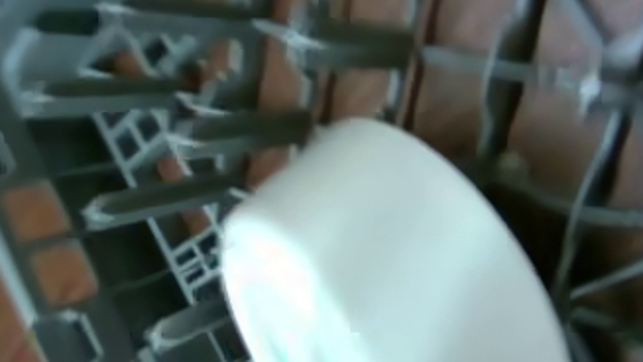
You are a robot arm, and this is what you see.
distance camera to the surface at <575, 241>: 22.9 cm.
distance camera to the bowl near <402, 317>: 14.9 cm.
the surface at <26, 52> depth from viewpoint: 29.3 cm.
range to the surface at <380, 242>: 15.4 cm.
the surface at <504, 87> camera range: 24.4 cm.
